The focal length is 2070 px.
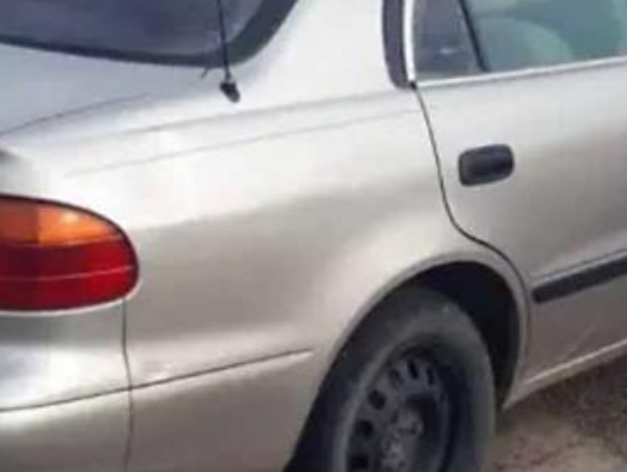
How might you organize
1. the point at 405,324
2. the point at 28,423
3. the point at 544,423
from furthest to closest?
1. the point at 544,423
2. the point at 405,324
3. the point at 28,423

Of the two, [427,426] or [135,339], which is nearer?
[135,339]

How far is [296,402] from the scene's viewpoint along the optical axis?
387 cm

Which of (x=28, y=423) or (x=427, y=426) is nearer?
(x=28, y=423)

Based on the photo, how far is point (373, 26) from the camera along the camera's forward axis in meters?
4.12

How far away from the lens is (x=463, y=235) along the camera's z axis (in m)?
4.18

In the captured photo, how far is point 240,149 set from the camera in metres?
3.75

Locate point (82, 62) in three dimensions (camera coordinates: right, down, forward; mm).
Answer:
(-444, -334, 3979)

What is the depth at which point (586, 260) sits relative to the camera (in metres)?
4.58

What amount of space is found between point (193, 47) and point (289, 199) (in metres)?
0.41

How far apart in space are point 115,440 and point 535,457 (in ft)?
5.75

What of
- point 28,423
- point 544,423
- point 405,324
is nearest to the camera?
point 28,423

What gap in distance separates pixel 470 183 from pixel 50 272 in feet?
3.43

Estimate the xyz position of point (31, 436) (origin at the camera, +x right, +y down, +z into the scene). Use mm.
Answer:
(-470, 334, 3463)

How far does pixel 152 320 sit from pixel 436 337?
81 cm

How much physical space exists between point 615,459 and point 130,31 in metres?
1.73

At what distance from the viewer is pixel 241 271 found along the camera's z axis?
3.71 meters

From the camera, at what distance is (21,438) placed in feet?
11.3

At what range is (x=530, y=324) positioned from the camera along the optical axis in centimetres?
448

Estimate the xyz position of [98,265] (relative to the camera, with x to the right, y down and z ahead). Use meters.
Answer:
(-0.37, 0.05, 3.54)

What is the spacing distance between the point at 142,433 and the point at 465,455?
3.30ft

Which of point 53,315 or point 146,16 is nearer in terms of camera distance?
point 53,315

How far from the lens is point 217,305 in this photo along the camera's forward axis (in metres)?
3.69
